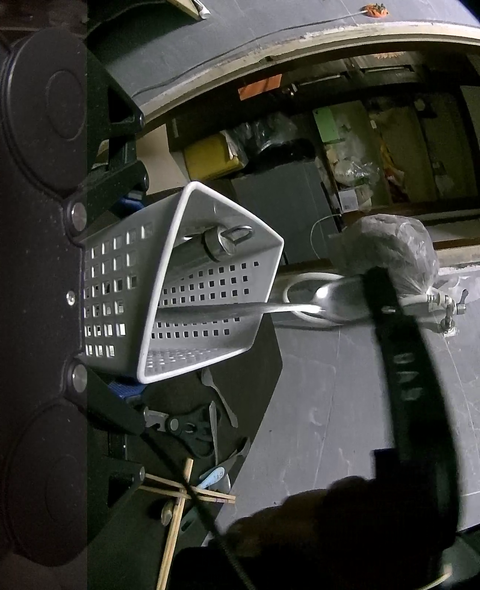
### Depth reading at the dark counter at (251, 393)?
20.9 inches

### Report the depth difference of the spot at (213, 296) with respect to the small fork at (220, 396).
-8.2 inches

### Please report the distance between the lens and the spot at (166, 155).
60.1 inches

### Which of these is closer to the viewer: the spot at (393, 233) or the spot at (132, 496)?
the spot at (132, 496)

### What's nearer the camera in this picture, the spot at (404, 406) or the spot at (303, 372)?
the spot at (404, 406)

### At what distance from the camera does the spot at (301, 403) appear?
22.6 inches

